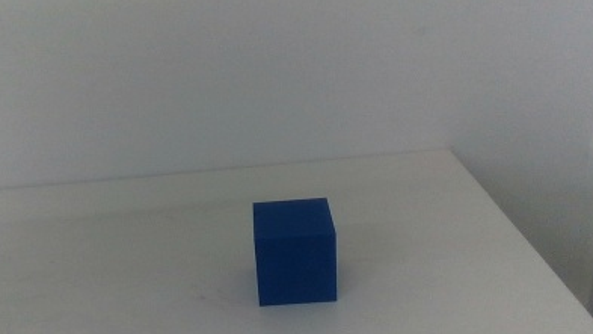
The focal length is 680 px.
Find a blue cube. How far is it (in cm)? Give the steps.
Pixel: (293, 253)
Endpoints: (293, 199), (299, 302)
Size in pixels = sqrt((299 - 293)**2 + (302 - 199)**2) = 103 px
Physical size ~ 7.1 cm
Distance from the camera = focal length * physical size / size in pixels = 680 * 7.1 / 103 = 46.9 cm
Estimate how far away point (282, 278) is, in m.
0.44
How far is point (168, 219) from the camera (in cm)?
58.1
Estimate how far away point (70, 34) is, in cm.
61.1
